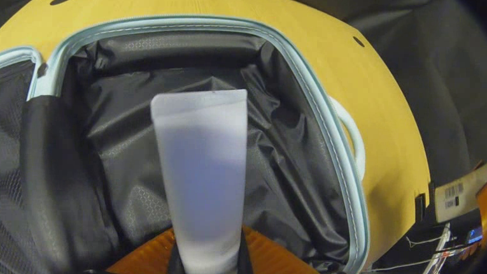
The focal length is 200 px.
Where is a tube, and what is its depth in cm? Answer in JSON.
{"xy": [202, 181], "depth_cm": 8.7}
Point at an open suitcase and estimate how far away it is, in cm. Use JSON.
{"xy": [126, 140], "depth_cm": 17.0}
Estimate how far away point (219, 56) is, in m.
0.192
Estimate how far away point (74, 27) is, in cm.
19.7
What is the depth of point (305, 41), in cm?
33.8
